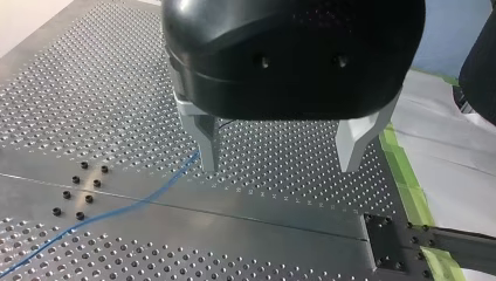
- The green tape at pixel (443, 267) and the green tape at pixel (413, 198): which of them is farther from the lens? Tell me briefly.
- Farther: the green tape at pixel (413, 198)
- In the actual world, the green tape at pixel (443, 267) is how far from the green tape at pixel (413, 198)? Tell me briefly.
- Straight line: 14.1 cm.
